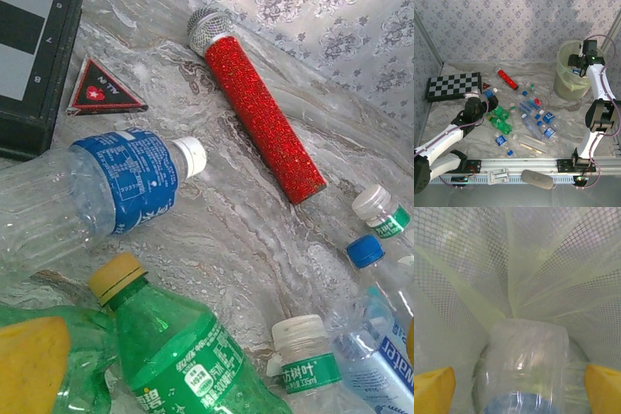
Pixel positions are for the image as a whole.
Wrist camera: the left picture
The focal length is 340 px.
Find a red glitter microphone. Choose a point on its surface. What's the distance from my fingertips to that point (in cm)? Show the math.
Where the fingertips would meet: pixel (235, 334), depth ≈ 9.3 cm
Red glitter microphone: pixel (257, 104), depth ≈ 33.8 cm
Ahead = object depth − fingertip depth = 33.8 − 9.3 = 24.5 cm
Right of the fingertips ≈ 2.5 cm
Down from the fingertips ≈ -13.9 cm
Total distance = √(ahead² + right² + down²) = √(24.5² + 2.5² + (-13.9)²) = 28.3 cm
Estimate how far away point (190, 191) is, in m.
0.292
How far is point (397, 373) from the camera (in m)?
0.244
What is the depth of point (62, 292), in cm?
20.9
